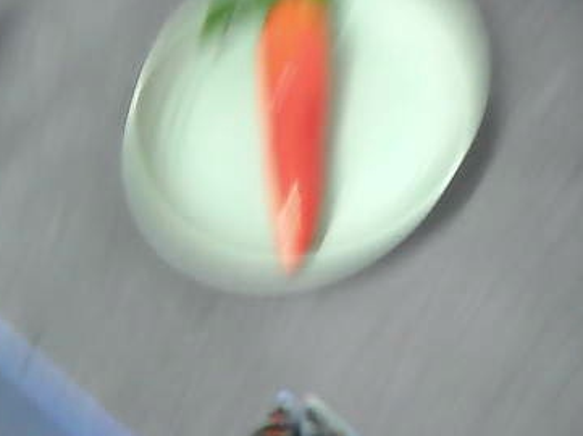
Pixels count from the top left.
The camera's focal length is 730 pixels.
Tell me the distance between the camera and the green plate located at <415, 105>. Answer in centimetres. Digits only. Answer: 42.0
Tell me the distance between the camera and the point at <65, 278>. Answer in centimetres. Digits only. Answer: 41.9
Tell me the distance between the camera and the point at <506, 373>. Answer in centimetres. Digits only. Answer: 34.5
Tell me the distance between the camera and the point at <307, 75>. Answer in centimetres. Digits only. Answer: 42.0
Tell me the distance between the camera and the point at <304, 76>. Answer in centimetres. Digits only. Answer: 41.9
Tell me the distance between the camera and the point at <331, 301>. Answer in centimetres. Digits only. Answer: 38.1
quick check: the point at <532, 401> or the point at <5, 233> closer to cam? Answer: point at <532, 401>
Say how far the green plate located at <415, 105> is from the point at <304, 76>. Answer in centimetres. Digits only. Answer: 6.5
